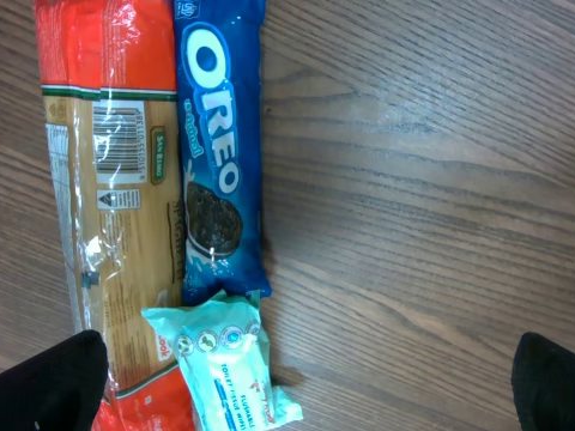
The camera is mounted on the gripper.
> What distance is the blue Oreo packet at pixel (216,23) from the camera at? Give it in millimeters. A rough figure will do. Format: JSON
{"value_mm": 199}
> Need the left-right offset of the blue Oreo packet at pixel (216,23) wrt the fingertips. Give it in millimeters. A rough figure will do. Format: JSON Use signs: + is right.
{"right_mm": -45}
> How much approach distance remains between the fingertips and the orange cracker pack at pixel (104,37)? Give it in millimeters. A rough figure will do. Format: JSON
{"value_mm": 139}
